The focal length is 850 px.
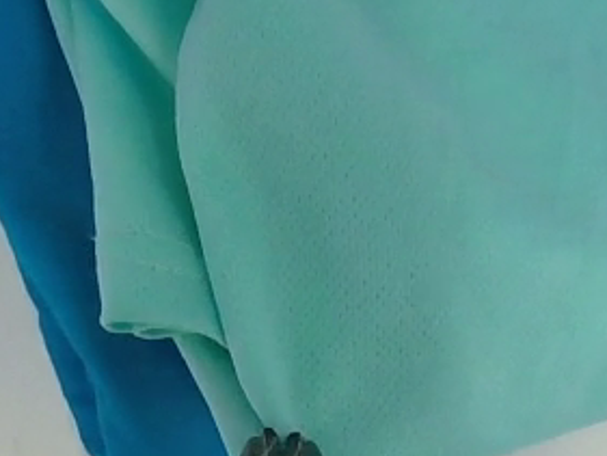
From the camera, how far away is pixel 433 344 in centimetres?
16.4

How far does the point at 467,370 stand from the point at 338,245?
36 millimetres

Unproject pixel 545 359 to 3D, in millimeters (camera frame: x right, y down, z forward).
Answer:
(50, 28, 174)

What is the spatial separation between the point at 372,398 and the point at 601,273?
61 millimetres

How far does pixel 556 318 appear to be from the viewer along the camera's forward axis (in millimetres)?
176

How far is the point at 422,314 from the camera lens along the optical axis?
0.164 m

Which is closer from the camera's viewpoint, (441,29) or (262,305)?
(262,305)

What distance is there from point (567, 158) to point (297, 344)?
0.245ft

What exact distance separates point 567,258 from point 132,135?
3.68 inches

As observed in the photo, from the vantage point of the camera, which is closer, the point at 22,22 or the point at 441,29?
the point at 441,29

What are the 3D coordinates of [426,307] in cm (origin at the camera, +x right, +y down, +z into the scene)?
(2.4, 1.6, 16.4)

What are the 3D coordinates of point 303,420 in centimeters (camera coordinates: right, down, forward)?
(0.0, 3.6, 15.6)

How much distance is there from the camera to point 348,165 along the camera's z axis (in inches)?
6.57

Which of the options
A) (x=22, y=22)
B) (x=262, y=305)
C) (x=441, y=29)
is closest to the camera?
(x=262, y=305)

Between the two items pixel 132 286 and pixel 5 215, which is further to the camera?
pixel 5 215

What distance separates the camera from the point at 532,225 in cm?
17.8

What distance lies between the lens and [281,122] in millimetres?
167

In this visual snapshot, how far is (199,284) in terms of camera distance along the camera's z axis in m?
0.166

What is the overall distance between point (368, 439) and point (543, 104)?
3.28 inches

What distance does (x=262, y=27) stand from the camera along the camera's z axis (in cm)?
16.9

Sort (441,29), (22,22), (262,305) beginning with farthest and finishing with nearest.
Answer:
(22,22), (441,29), (262,305)

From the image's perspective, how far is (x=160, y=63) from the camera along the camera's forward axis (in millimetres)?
175
